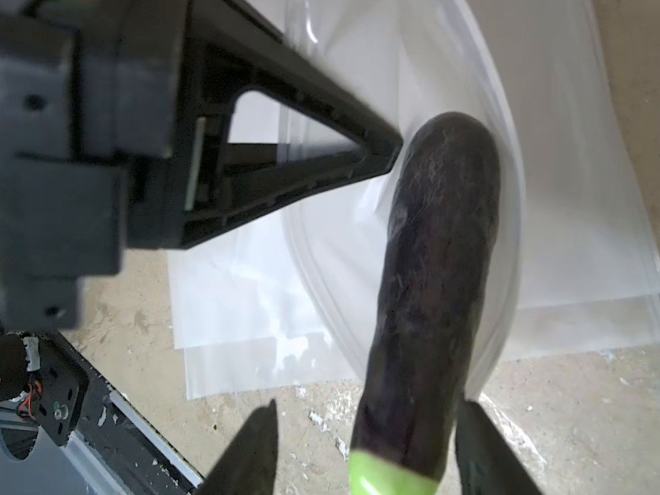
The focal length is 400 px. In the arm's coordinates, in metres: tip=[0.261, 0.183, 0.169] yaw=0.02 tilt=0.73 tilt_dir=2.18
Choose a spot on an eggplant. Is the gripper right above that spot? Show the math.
Eggplant: at (445, 198)
Going straight down, the gripper lands at: (376, 419)
Offset right in the image ~ 0.013 m
Offset up in the image ~ 0.055 m
Image right, in the arm's axes = (cos(yaw), sin(yaw)) = (cos(0.02), sin(0.02)) = (1.000, 0.020)
Image up, in the arm's axes = (-sin(yaw), cos(yaw)) = (-0.020, 1.000)
Move = offset right * image right + offset up * image up = 0.013 * (1.000, 0.020) + 0.055 * (-0.020, 1.000) = (0.012, 0.055) m
Target = tip + move = (0.261, 0.183) + (0.012, 0.055) = (0.273, 0.238) m
Distance to move = sqrt(0.012**2 + 0.055**2) = 0.056 m
Lined up (within 0.02 m)? 0.056 >= 0.02, so no
